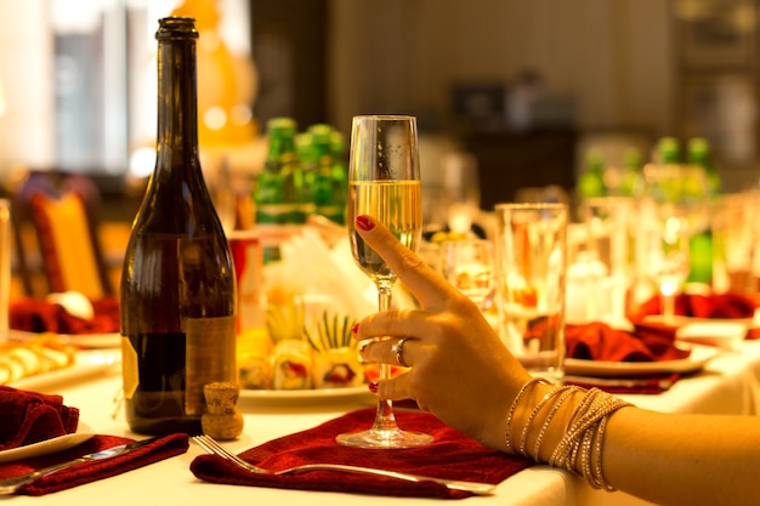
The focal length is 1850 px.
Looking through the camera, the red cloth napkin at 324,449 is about 127.4 centimeters away.
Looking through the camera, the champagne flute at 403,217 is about 129.7 centimeters away.
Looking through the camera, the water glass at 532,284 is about 155.0 centimeters away.
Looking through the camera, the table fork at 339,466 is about 119.8 centimeters away.
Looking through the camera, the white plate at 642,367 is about 161.6 centimeters away.
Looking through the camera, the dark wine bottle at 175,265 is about 135.6 centimeters away.
